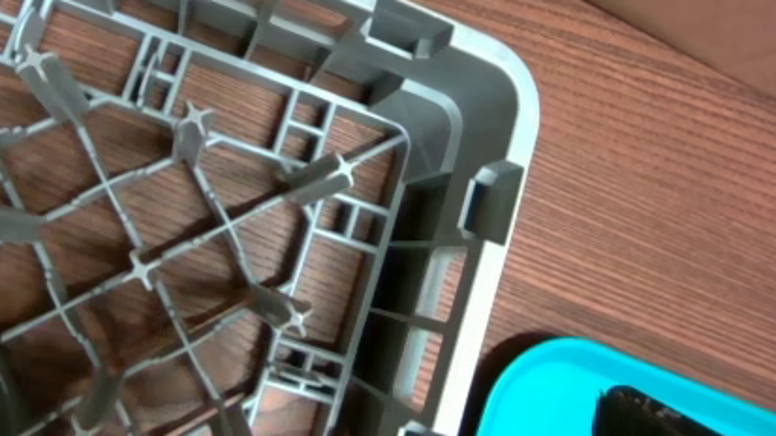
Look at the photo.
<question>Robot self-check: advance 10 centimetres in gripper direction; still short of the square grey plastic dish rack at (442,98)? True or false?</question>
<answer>True.</answer>
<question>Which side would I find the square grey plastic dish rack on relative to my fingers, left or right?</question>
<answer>Right.</answer>
